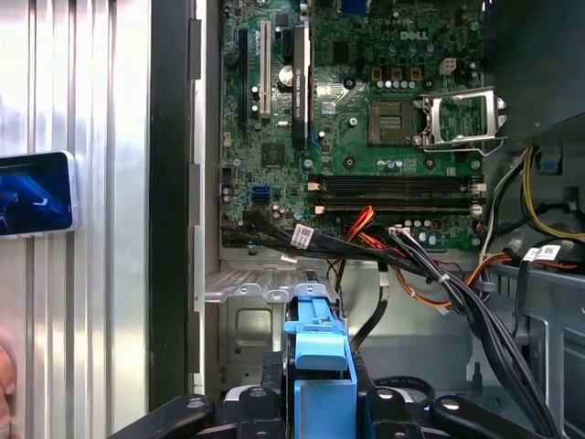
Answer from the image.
The disk located at (320, 385) lies at roughly 0.117 m from the camera.
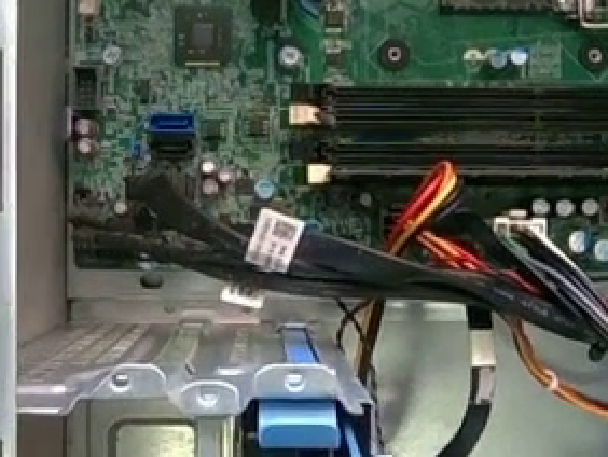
The bright blue caddy located at (298, 430) lies at roughly 0.175 m from the camera.
